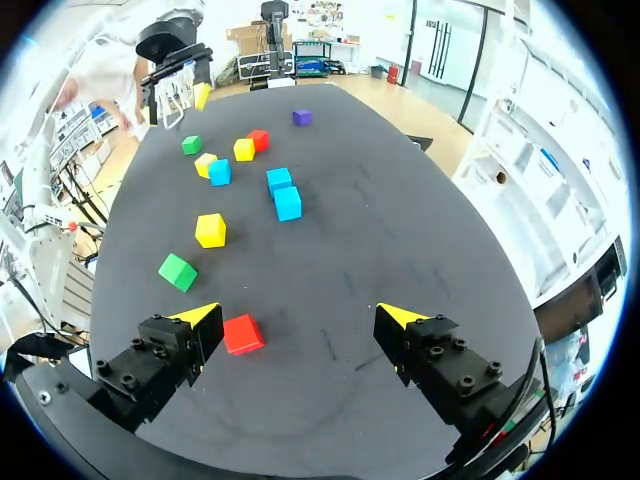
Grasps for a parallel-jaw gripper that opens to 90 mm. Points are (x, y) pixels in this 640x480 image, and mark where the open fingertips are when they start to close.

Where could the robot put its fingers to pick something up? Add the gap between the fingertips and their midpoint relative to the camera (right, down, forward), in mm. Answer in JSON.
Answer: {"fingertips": [[213, 213], [214, 261]], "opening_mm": 77, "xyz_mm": [-119, 4, 253]}

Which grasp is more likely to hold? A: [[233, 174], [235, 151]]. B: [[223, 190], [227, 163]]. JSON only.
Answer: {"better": "B", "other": "finger_hits_object"}

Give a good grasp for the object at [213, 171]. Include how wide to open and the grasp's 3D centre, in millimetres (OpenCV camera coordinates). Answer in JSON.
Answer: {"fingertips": [[207, 189], [234, 164]], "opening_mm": 68, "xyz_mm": [-138, -92, 318]}

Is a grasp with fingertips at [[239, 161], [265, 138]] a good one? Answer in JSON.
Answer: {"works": true}

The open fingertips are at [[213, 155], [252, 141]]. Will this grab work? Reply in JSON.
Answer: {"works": false, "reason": "finger_hits_object"}

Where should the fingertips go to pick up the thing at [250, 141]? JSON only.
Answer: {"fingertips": [[231, 155], [272, 142]]}

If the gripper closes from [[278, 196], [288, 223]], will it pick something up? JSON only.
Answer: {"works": true}

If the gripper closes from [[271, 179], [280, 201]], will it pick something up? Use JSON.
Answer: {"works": false, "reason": "finger_hits_object"}

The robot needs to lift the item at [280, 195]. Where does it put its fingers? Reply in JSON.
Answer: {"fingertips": [[268, 212], [306, 205]]}

